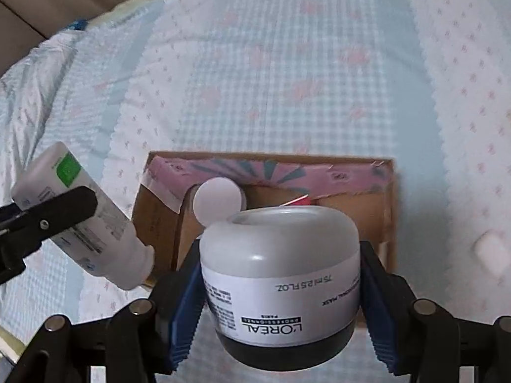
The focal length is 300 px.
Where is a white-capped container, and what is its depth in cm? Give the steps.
Pixel: (217, 199)
Edges: (193, 212), (240, 188)
Apparent size = √((240 - 193)² + (212 - 188)²) = 53 px
True size ≈ 7.0 cm
Depth = focal length × true size / apparent size = 300 × 7.0 / 53 = 39.6 cm
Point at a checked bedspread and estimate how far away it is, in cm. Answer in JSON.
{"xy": [304, 56], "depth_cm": 48.9}
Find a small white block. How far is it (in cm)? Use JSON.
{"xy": [494, 254], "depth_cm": 30.2}
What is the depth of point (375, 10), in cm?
48.5
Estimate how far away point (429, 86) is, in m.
0.409
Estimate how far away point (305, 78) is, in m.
0.474
